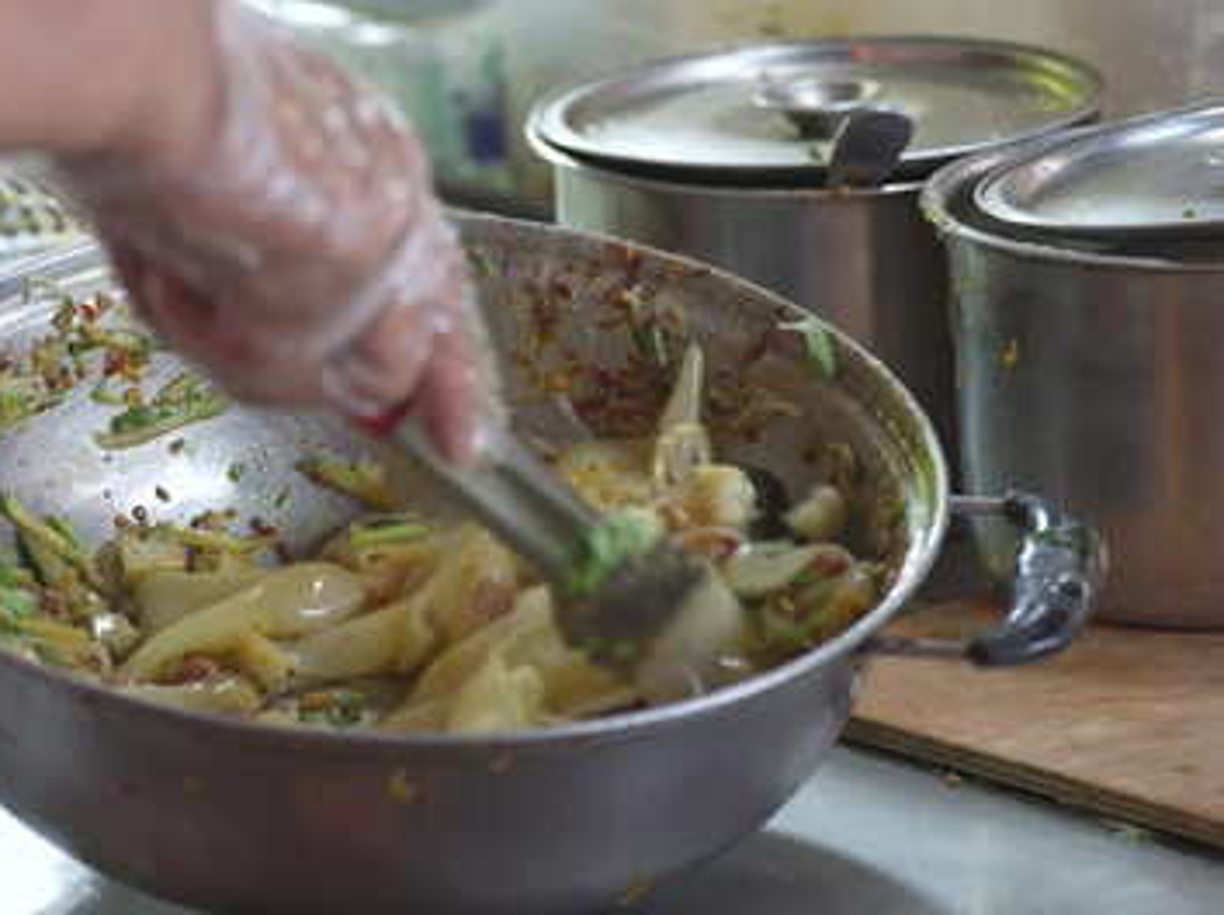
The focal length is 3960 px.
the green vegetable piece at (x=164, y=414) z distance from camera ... 53.0 inches
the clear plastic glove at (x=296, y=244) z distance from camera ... 39.3 inches
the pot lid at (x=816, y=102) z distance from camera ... 58.7 inches
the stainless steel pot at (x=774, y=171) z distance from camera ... 56.7 inches
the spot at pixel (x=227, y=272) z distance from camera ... 39.6 inches
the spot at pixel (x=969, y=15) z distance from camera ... 63.7 inches
